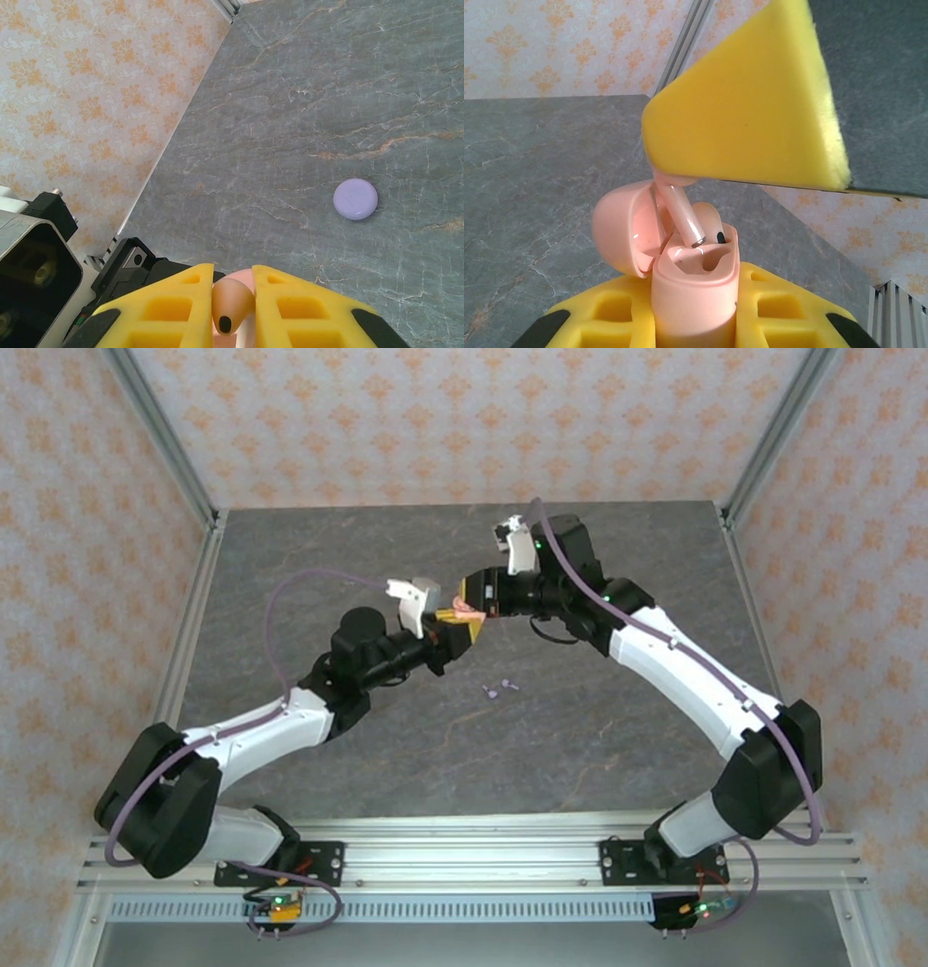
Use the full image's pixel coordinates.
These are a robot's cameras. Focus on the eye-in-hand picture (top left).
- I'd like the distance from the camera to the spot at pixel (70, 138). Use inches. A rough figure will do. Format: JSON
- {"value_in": 24}
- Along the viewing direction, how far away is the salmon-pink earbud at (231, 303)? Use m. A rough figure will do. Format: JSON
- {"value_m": 0.08}
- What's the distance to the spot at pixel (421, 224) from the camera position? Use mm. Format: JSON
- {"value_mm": 293}
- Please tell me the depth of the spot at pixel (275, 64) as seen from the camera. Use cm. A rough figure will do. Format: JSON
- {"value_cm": 53}
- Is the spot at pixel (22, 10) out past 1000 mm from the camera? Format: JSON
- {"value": false}
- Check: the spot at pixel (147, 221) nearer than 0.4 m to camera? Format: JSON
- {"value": false}
